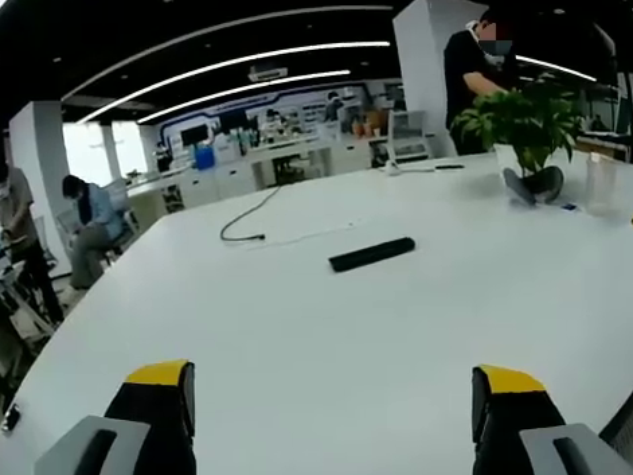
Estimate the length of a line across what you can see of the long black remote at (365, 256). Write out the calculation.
Real span ≈ 14.8 cm
Edges: (332, 265), (414, 243)
Span in the image = √((414 − 332)² + (265 − 243)²) = 85 px
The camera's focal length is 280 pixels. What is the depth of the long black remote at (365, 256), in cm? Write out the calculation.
Distance = focal length × real span ÷ span in the image = 280 × 14.8 ÷ 85 = 48.8 cm
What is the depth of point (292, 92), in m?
4.92
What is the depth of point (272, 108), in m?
4.94
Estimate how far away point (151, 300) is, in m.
0.44
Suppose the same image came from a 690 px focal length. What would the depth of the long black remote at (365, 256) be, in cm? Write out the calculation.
Distance = focal length × real span ÷ span in the image = 690 × 14.8 ÷ 85 = 120.1 cm
